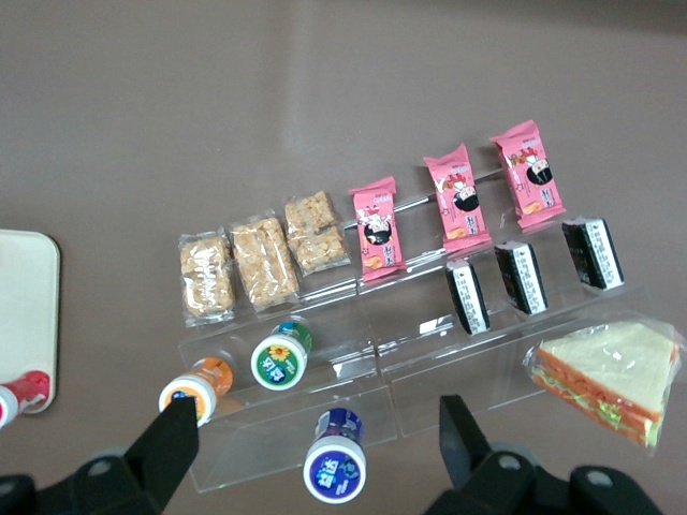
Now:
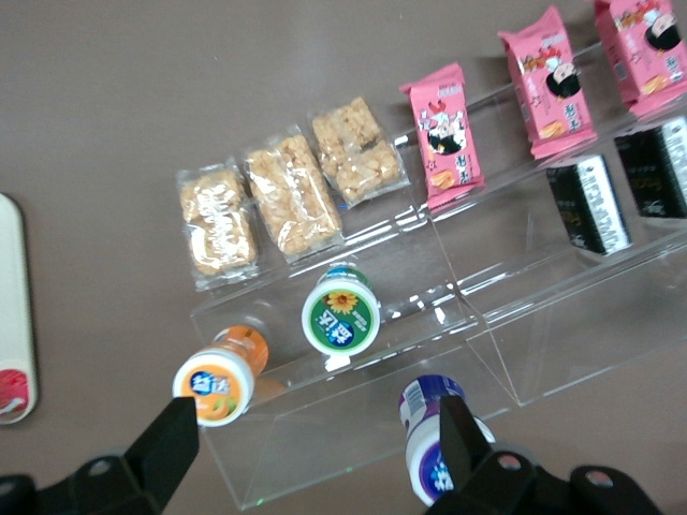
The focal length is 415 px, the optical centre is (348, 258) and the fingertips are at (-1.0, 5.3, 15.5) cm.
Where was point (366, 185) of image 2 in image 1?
[317, 260]
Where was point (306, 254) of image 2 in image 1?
[270, 306]
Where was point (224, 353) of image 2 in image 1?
[197, 379]
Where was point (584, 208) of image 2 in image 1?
[458, 300]
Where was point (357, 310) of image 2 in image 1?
[289, 359]
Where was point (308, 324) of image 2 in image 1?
[255, 366]
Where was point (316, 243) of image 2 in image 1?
[277, 298]
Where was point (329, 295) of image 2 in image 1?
[270, 347]
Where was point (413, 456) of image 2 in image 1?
[306, 462]
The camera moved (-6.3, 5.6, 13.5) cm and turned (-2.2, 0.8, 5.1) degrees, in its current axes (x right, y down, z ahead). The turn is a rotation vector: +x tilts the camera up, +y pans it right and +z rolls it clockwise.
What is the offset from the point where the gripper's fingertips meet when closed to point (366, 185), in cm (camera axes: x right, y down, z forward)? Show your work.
Match in image 1: (317, 260)
Lens distortion: small
With the camera's turn undone = (317, 260) rotated by (2.2, -0.8, -5.1) degrees = (311, 247)
Shift in y = 247 - 185 = 62 px
Pixels from centre = 247 - 258 = -11 px
Depth = (focal length * move down - pixels from centre * move ahead) / shift = (415 * 5.6 - (-11) * 13.5) / 62 = (2324 - (-148.5)) / 62 = 2472.5 / 62 = 39.9 cm
Right of the camera = (x - centre x) * depth / focal length = (366 - 348) * 39.9 / 415 = 1.7 cm
Down from the camera = (y - centre y) * depth / focal length = (185 - 258) * 39.9 / 415 = -7.0 cm
Offset = (right, down, depth) - fingertips = (1.7, -7.0, 39.9) - (-1.0, 5.3, 15.5) = (2.7, -12.3, 24.4) cm
Is that point where the fingertips would close? no
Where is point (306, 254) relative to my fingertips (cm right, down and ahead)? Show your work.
Match in image 1: (270, 306)
Lens distortion: small
With the camera's turn undone = (270, 306) rotated by (2.2, -0.8, -5.1) degrees = (268, 297)
Shift in y = 297 - 254 = 43 px
Pixels from centre = 297 - 258 = 39 px
Depth = (focal length * move down - pixels from centre * move ahead) / shift = (415 * 5.6 - 39 * 13.5) / 43 = (2324 - 526.5) / 43 = 1797.5 / 43 = 41.8 cm
Right of the camera = (x - centre x) * depth / focal length = (306 - 348) * 41.8 / 415 = -4.2 cm
Down from the camera = (y - centre y) * depth / focal length = (254 - 258) * 41.8 / 415 = -0.4 cm
Offset = (right, down, depth) - fingertips = (-4.2, -0.4, 41.8) - (-1.0, 5.3, 15.5) = (-3.2, -5.7, 26.3) cm
Is that point where the fingertips would close? no
